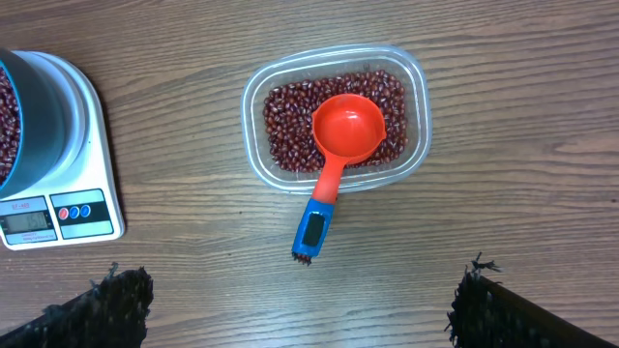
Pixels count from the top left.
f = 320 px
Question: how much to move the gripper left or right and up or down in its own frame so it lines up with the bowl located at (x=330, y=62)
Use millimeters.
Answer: It's 19 millimeters right and 46 millimeters up in the gripper's frame.

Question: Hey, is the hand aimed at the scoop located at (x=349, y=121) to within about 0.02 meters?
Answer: no

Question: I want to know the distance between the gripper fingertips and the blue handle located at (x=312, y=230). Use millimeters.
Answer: Approximately 162 millimeters.

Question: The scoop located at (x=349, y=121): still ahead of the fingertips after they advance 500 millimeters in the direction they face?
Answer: no

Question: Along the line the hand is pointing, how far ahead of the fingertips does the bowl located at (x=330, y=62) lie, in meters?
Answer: Close to 0.210 meters.

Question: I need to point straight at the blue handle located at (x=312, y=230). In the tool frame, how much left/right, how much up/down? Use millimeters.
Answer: Shift 4 millimeters right and 78 millimeters down.

